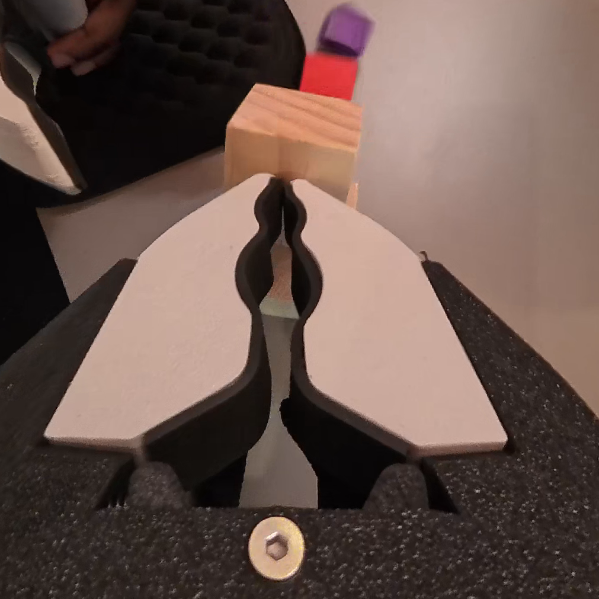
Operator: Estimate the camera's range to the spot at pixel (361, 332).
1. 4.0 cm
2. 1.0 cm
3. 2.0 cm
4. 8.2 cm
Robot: 4. 8.2 cm
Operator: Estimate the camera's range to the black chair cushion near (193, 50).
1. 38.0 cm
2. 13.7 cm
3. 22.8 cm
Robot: 3. 22.8 cm
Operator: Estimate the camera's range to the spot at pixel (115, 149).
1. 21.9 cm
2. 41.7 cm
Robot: 1. 21.9 cm
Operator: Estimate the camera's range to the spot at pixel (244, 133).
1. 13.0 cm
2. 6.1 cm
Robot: 1. 13.0 cm
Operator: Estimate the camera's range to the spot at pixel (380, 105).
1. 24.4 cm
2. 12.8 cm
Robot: 1. 24.4 cm
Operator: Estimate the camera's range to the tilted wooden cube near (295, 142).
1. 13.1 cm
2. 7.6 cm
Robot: 1. 13.1 cm
